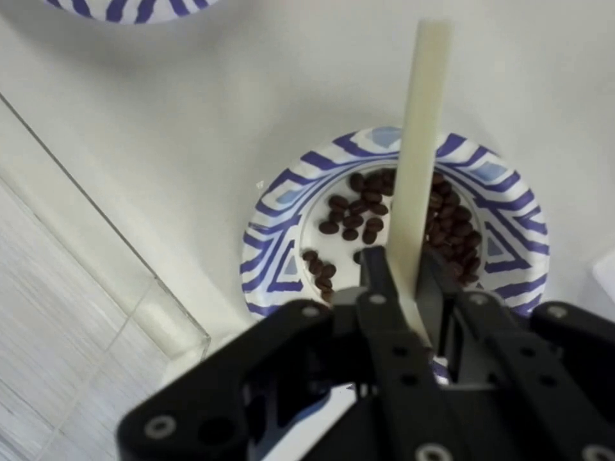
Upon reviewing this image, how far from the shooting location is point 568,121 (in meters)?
0.226

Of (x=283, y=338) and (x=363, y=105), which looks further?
(x=363, y=105)

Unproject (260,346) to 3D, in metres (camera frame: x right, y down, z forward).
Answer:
(-0.011, 0.026, 0.106)

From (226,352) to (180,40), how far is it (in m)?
0.169

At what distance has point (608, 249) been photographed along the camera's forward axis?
0.253 metres

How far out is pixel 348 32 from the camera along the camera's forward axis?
21.5 centimetres

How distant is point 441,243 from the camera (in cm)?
25.4

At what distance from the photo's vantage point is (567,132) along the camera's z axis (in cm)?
22.9

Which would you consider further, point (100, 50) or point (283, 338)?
point (100, 50)

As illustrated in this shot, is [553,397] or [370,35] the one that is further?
[370,35]

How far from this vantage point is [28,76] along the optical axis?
0.752 ft

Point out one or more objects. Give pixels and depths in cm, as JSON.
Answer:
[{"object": "pale stick-like spoon", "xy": [414, 145], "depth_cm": 15.3}]

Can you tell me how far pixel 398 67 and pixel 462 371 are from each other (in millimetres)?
151

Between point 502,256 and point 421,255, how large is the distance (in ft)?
0.331

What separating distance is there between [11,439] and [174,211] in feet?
0.409

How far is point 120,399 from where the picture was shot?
0.244 m

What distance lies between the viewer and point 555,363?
0.093 m

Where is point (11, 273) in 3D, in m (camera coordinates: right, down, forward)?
(-0.138, 0.020, 0.221)
